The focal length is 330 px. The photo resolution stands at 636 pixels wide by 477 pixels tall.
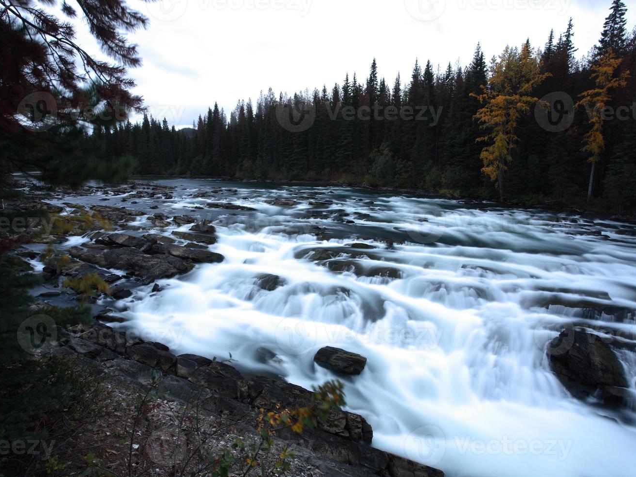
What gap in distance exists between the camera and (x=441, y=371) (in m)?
6.93

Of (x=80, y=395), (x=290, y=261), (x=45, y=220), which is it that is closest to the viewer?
(x=45, y=220)

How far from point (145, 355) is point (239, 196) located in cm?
2597

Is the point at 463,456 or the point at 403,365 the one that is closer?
the point at 463,456

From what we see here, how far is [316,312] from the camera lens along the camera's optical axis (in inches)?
355

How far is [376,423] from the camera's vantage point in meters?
5.77

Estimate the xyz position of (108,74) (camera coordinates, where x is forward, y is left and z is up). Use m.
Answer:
(3.17, 1.96, 1.54)

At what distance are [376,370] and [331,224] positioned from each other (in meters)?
11.9

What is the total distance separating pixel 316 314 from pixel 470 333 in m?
3.82

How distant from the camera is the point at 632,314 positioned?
303 inches

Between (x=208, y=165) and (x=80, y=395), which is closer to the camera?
(x=80, y=395)

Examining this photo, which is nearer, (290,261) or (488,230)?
(290,261)

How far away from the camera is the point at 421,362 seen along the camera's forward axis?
7184 mm

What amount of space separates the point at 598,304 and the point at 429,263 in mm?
4584

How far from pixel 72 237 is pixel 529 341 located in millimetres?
17401

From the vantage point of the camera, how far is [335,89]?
67111 millimetres

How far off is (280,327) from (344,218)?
12568 millimetres

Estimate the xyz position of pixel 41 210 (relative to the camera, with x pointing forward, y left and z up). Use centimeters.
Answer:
(262, 212, 22)

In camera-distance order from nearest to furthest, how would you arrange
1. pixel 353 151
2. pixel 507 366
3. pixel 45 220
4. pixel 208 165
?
pixel 45 220, pixel 507 366, pixel 353 151, pixel 208 165

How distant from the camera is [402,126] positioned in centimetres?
4632

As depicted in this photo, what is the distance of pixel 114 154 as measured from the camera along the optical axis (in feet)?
8.91

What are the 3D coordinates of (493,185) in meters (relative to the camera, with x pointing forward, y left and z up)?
(31.50, -16.81, 5.05)

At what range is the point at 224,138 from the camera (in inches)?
3015
